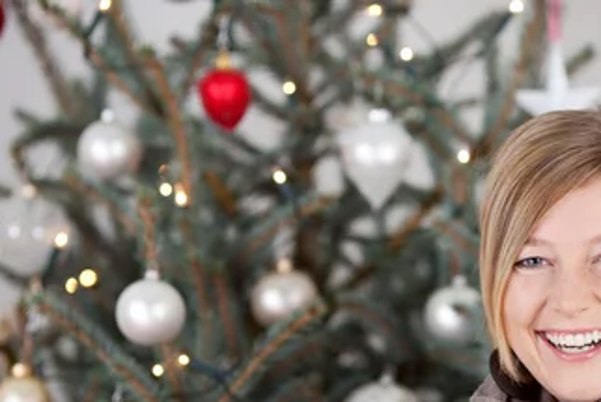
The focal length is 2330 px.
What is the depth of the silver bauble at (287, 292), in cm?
274.5
